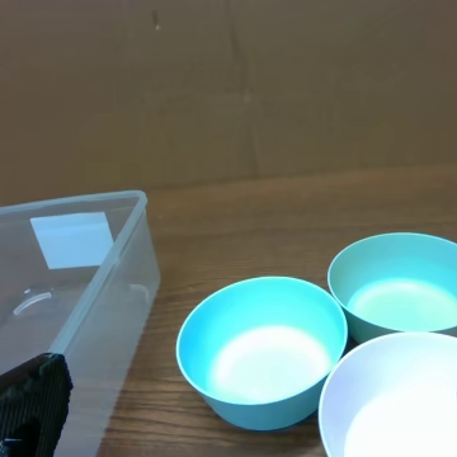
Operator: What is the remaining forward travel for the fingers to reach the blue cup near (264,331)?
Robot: 0.203 metres
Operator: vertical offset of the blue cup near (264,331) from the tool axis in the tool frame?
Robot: down 0.150 metres
